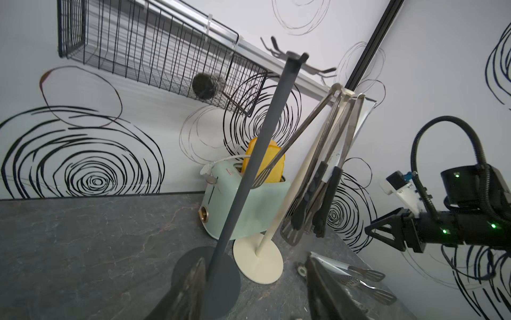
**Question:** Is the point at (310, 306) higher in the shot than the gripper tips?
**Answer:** No.

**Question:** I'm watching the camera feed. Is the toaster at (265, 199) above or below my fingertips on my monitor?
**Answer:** Above.

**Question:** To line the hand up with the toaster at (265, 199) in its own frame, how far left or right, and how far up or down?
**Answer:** 2.9 cm right, 19.5 cm down.

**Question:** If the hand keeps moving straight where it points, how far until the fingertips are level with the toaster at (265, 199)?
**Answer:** 30.1 cm.

